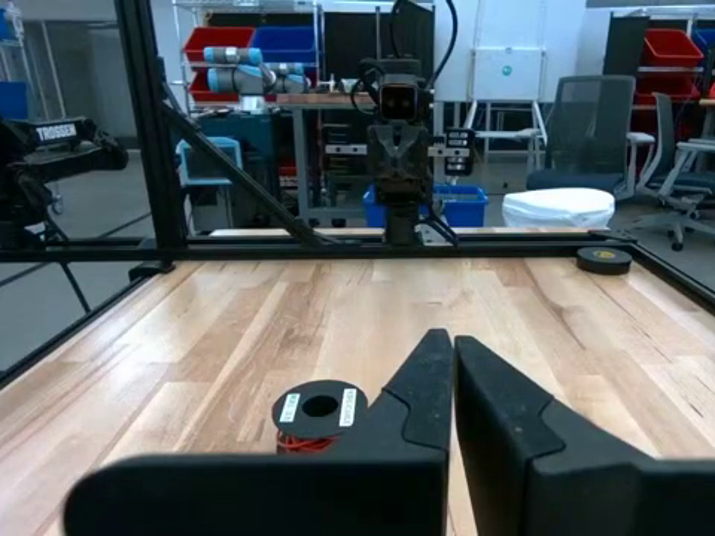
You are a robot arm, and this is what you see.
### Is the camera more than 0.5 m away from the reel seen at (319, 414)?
no

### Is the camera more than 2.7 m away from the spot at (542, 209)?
no

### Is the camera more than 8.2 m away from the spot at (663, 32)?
no

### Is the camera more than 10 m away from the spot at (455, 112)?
no

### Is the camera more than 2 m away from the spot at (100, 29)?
yes

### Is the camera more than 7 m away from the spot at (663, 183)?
no

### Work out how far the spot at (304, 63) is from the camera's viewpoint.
The spot at (304, 63) sits about 4.0 m away.

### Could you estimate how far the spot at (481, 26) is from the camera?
It's 4.3 m away.

